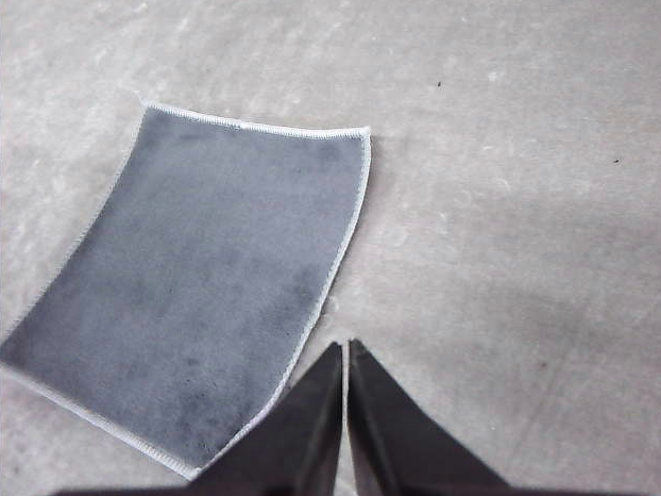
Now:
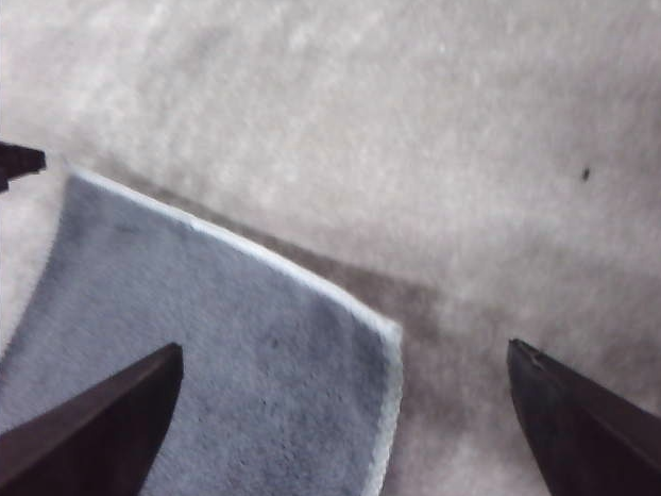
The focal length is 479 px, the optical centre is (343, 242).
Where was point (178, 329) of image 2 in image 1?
[237, 178]
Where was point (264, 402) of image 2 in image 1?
[296, 195]
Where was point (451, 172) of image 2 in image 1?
[385, 88]
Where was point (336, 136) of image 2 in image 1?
[324, 78]
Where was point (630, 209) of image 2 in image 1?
[459, 92]
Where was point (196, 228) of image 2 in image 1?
[242, 127]
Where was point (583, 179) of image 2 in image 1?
[441, 84]
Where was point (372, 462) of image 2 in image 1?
[356, 202]
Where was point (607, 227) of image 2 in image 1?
[450, 100]
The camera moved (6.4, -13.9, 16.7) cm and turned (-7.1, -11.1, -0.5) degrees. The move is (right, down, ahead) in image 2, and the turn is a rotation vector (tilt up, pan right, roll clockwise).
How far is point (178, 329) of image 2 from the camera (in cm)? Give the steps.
Same point in image 1: (237, 178)
Lens distortion: small
With the camera's turn undone = (237, 178) rotated by (7.1, 11.1, 0.5) degrees = (331, 118)
Disparity in y = 118 - 329 = -211 px
Pixels from centre = 118 - 242 = -124 px
Depth = (focal length * move down - pixels from centre * move ahead) / disparity = (479 * (-13.9) - (-124) * 16.7) / (-211) = (-6658.1 - (-2070.8)) / (-211) = -4587.3 / (-211) = 21.7 cm
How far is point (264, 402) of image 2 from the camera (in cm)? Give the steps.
Same point in image 1: (296, 195)
Lens distortion: small
With the camera's turn undone = (296, 195) rotated by (7.1, 11.1, 0.5) degrees = (390, 134)
Disparity in y = 134 - 402 = -268 px
Pixels from centre = 134 - 242 = -108 px
Depth = (focal length * move down - pixels from centre * move ahead) / disparity = (479 * (-13.9) - (-108) * 16.7) / (-268) = (-6658.1 - (-1803.6)) / (-268) = -4854.5 / (-268) = 18.1 cm
